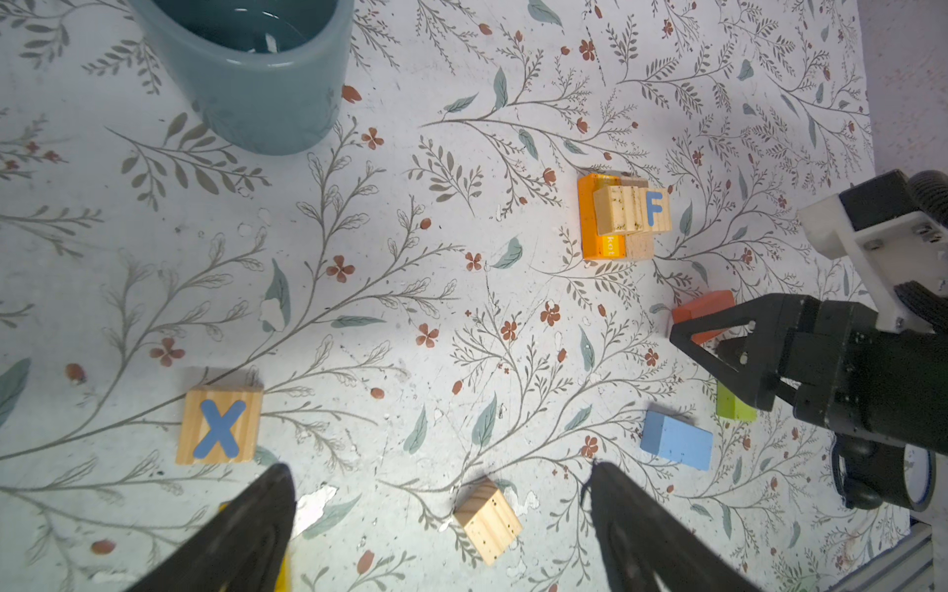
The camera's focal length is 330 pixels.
### To focus on the orange block at x=600, y=247 instead of the teal cup, should a photographer set the lens nearer or farther?
A: farther
B: nearer
A

### If the robot grabbed the plain natural wood block at x=489, y=521 when it meant to grab the teal cup, did it err to the right or left?
A: right
B: left
A

### If fog creeps into the image from the bottom edge, which of the plain natural wood block at x=489, y=521 or the orange block at x=600, y=247 is swallowed first?
A: the plain natural wood block
B: the orange block
A

### Taking horizontal pixel position as a number rising toward the right, does the plain natural wood block at x=489, y=521 score higher than the teal cup?
A: yes
B: no
A

### From the camera's point of view, which way should the gripper move to get away from the orange block at x=600, y=247, left or right?
A: right
B: left
B

### Should a stitched panorama frame go on the right or left edge to reveal more space on the orange block at x=600, y=247's side of the gripper?
A: left
B: right
B

